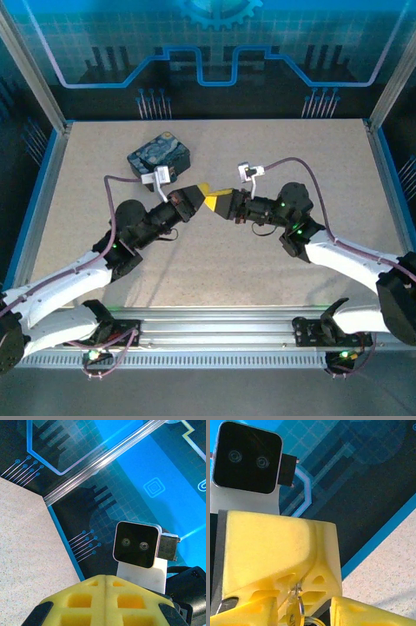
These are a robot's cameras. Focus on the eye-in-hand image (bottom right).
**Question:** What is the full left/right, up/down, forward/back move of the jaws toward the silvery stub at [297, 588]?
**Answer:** left: 0.3 centimeters; up: 1.0 centimeters; back: 0.0 centimeters

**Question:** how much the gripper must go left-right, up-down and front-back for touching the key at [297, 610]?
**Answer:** left: 0.3 centimeters; down: 0.4 centimeters; forward: 0.2 centimeters

